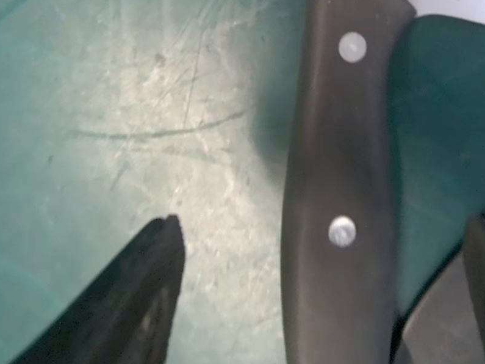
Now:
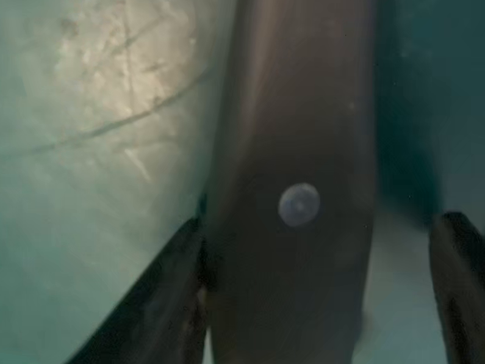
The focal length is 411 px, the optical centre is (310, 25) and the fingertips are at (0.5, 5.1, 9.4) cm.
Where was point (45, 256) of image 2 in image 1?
[95, 214]
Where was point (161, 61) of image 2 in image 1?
[211, 97]
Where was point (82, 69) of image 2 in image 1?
[160, 89]
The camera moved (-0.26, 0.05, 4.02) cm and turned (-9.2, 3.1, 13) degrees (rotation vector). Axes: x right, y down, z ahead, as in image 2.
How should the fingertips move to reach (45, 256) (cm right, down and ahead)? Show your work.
In image 1: (95, 214)
Lens distortion: small
With the camera's turn undone = (95, 214) rotated by (9.2, -3.1, -13) degrees = (121, 186)
Shift in x = 121 − 45 = 76 px
Pixels from centre = 121 − 310 = -189 px
Depth = (focal length × move right − pixels from centre × move ahead) ÷ shift = (411 × (-0.26) − (-189) × 4.02) ÷ 76 = (-106.86 − (-759.78)) ÷ 76 = 652.92 ÷ 76 = 8.6 cm
Right of the camera ≈ -5.6 cm
Down from the camera ≈ 4.5 cm
From the fingertips = (right, down, depth) − fingertips = (-5.6, 4.5, 8.6) − (0.5, 5.1, 9.4) = (-6.1, -0.6, -0.8) cm
Between the fingers? no
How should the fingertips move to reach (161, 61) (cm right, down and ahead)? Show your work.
In image 1: (211, 97)
Lens distortion: small
With the camera's turn undone = (211, 97) rotated by (9.2, -3.1, -13) degrees = (201, 54)
Shift in x = 201 − 161 = 40 px
Pixels from centre = 201 − 310 = -109 px
Depth = (focal length × move right − pixels from centre × move ahead) ÷ shift = (411 × (-0.26) − (-109) × 4.02) ÷ 40 = (-106.86 − (-438.18)) ÷ 40 = 331.32 ÷ 40 = 8.3 cm
Right of the camera = (x − centre x) × depth ÷ focal length = (161 − 310) × 8.3 ÷ 411 = -3.0 cm
Down from the camera = (y − centre y) × depth ÷ focal length = (61 − 25) × 8.3 ÷ 411 = 0.7 cm
From the fingertips = (right, down, depth) − fingertips = (-3.0, 0.7, 8.3) − (0.5, 5.1, 9.4) = (-3.5, -4.4, -1.1) cm
Between the fingers? no
